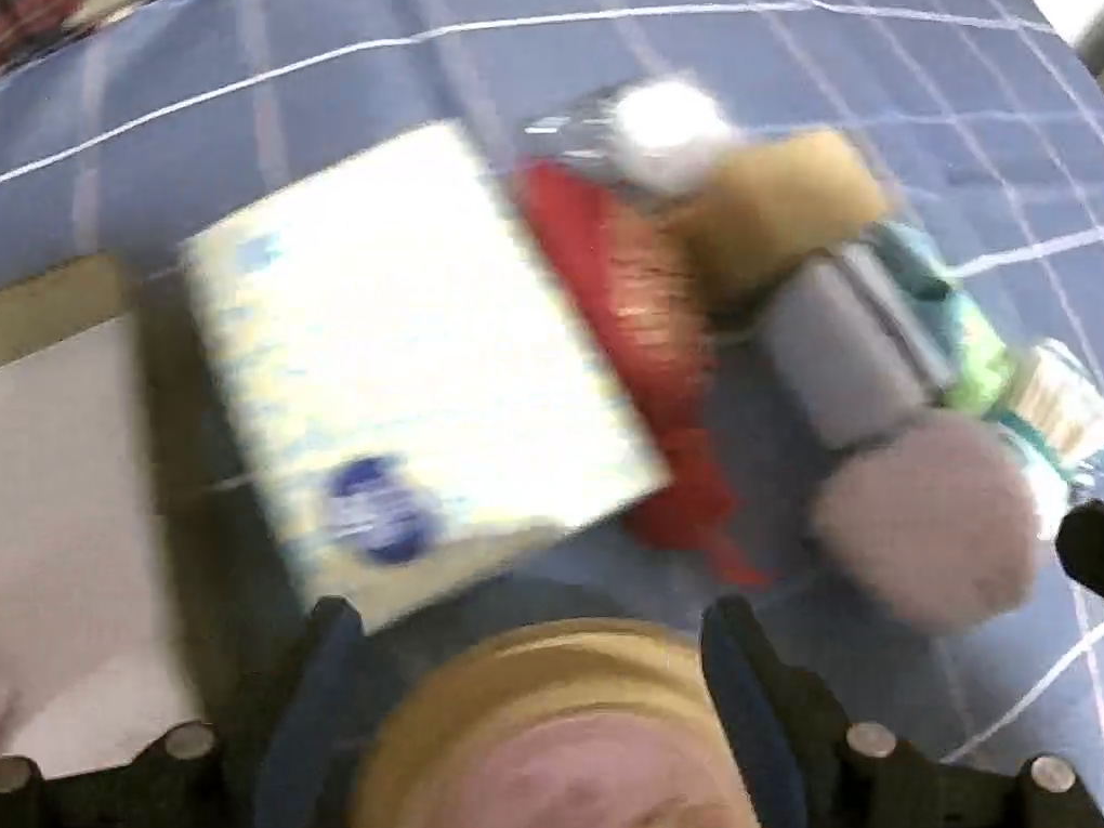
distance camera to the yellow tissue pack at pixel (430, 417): 16.2 centimeters
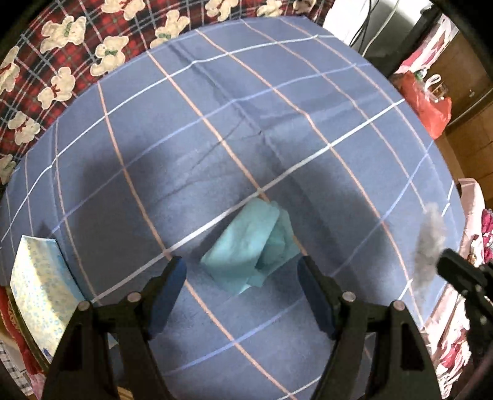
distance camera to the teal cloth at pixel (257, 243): 12.6 centimeters
